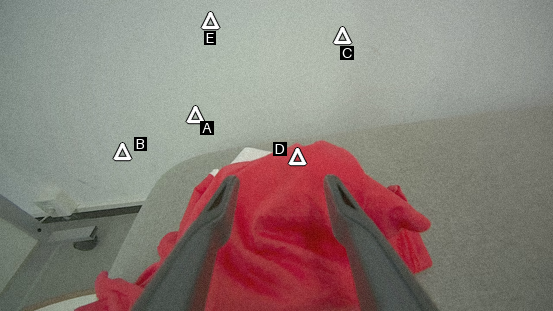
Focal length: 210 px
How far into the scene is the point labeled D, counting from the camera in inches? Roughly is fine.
approx. 6 inches
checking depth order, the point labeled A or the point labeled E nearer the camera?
the point labeled E
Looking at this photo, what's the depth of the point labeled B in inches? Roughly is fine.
approx. 24 inches
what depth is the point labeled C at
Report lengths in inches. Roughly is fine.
approx. 17 inches
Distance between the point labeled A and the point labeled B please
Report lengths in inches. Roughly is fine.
approx. 11 inches
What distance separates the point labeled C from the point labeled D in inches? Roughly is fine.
approx. 15 inches
